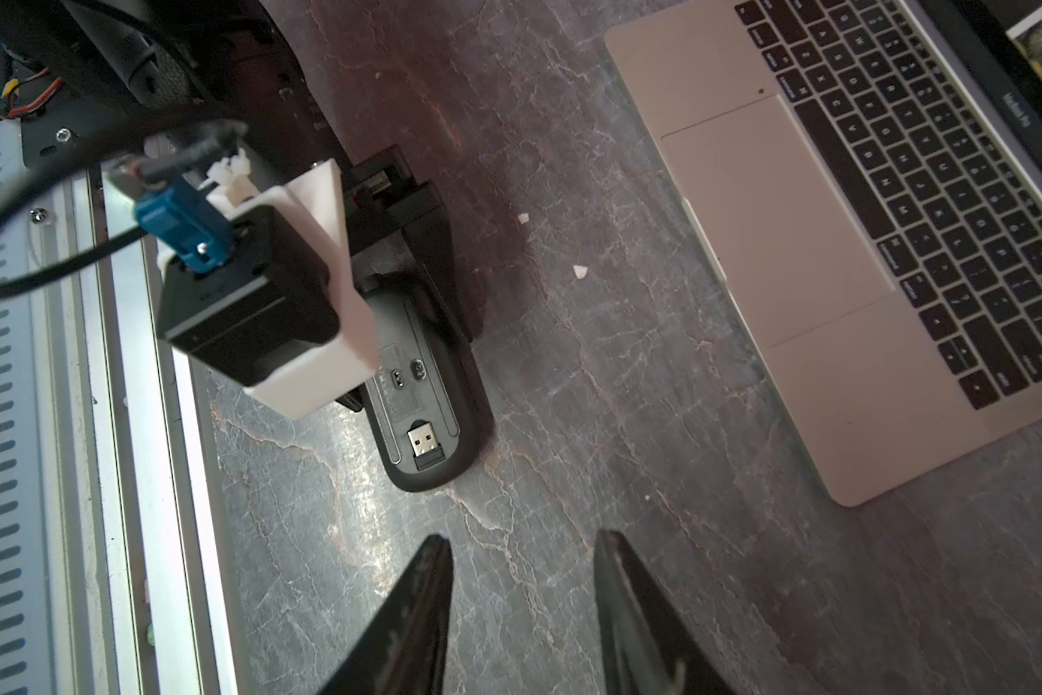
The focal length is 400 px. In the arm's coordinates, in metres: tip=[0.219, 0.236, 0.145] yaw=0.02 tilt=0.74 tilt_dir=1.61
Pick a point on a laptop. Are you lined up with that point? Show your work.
Laptop: at (883, 166)
Going straight down, the gripper lands at: (525, 496)
Gap right in the picture ≈ 0.228 m
Gap up in the picture ≈ 0.185 m
Picture right, in the arm's axes = (cos(yaw), sin(yaw)) = (cos(0.02), sin(0.02)) = (1.000, 0.020)
Picture up, in the arm's axes = (-sin(yaw), cos(yaw)) = (-0.020, 1.000)
Move = gap right · picture right + gap up · picture up = 0.228 · (1.000, 0.020) + 0.185 · (-0.020, 1.000) = (0.224, 0.190) m
New position = tip + move = (0.219, 0.236) + (0.224, 0.190) = (0.443, 0.426) m
Distance to move = √(0.224² + 0.190²) = 0.294 m
Lined up (within 0.02 m)? 0.294 ≥ 0.02, so no
